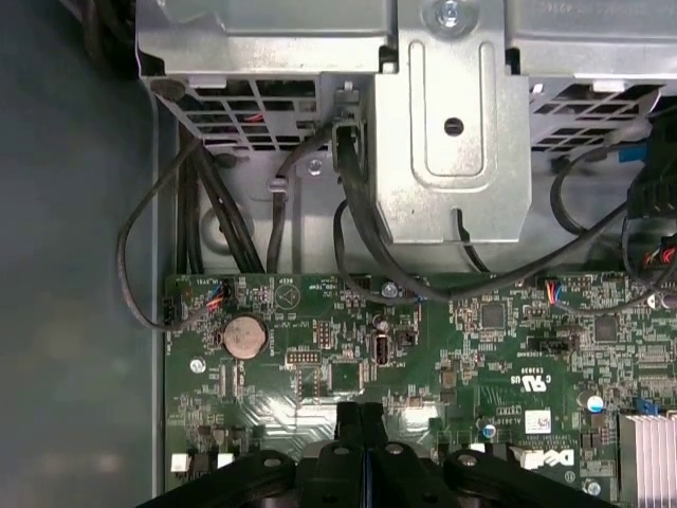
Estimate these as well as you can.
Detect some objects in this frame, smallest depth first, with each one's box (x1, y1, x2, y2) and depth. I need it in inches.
1. perforated metal drive cage: [136, 0, 677, 243]; 5.1 in
2. silver metal bracket: [367, 0, 531, 243]; 5.2 in
3. black cable: [336, 135, 625, 303]; 5.4 in
4. black plastic connector: [627, 114, 677, 219]; 6.1 in
5. black cable: [267, 124, 332, 274]; 7.1 in
6. black cable: [550, 144, 642, 235]; 7.8 in
7. silver heat sink: [619, 416, 677, 508]; 7.9 in
8. black cable: [621, 216, 677, 297]; 8.2 in
9. green circuit board: [165, 273, 677, 502]; 8.2 in
10. black cable: [333, 200, 418, 306]; 8.3 in
11. black cable: [196, 149, 266, 273]; 8.3 in
12. black cable: [458, 222, 491, 273]; 8.4 in
13. black cable: [193, 156, 251, 273]; 8.5 in
14. black cable: [185, 158, 204, 274]; 8.6 in
15. silver metal bracket: [268, 178, 289, 195]; 8.6 in
16. black cable: [176, 161, 189, 274]; 8.6 in

